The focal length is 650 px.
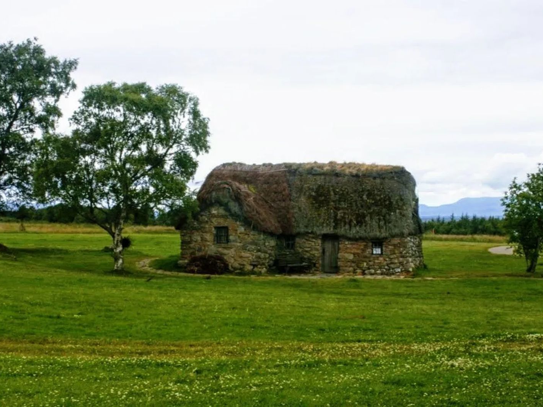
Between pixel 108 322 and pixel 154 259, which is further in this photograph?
pixel 154 259

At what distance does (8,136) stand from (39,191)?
13447 mm

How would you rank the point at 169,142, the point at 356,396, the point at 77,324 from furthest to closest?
the point at 169,142, the point at 77,324, the point at 356,396

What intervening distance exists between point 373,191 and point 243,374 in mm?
32605

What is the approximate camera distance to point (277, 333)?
74.3 ft

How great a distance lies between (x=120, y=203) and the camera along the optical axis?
138 ft

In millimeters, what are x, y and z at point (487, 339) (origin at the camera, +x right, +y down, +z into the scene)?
(7278, 4568, 22021)

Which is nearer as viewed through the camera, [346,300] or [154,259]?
[346,300]

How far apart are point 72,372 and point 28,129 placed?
4232 centimetres

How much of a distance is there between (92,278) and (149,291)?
5.66 m

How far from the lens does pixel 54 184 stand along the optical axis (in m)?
41.2

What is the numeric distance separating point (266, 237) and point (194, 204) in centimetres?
598

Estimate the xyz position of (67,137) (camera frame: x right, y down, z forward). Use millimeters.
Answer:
(-13250, -4271, 42088)

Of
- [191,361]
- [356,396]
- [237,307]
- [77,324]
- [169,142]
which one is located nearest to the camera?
[356,396]

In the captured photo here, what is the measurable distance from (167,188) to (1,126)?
20447 millimetres

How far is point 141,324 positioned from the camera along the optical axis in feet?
77.0

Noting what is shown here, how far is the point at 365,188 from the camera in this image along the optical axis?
47564mm

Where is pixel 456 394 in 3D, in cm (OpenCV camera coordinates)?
(409, 423, 1445)

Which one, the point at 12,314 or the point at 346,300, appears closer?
the point at 12,314

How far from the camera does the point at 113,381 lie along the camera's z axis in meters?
15.4

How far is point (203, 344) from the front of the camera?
2067 cm

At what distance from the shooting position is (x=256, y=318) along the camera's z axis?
2535 centimetres

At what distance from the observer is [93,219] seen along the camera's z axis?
42.5m
